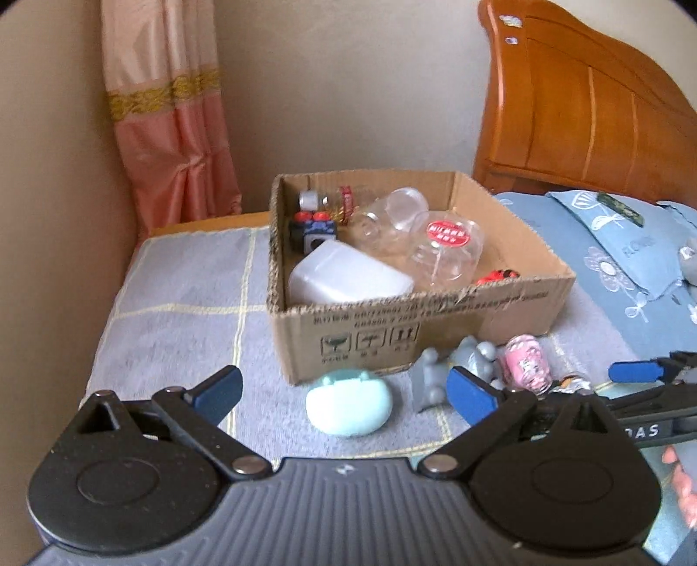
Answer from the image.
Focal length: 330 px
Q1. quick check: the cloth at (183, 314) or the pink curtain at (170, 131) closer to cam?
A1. The cloth.

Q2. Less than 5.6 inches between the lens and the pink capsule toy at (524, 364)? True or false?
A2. False.

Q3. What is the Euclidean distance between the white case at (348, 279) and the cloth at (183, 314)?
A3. ~6.5 inches.

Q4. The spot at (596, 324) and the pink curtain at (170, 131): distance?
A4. ~29.1 inches.

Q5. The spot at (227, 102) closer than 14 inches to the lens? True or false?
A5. False.

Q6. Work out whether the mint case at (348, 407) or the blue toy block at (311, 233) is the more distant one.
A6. The blue toy block.

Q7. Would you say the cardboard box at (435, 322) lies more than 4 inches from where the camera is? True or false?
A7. True.

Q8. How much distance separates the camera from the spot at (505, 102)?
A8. ~25.5 inches.

